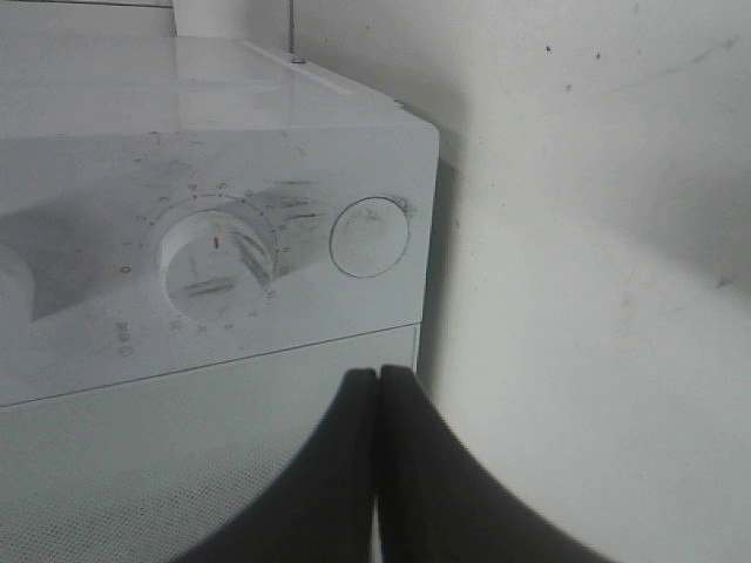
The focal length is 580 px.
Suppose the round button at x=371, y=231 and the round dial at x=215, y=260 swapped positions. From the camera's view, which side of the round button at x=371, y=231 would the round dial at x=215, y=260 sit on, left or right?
Right.
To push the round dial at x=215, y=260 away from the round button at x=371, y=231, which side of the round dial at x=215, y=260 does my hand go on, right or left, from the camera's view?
Right.
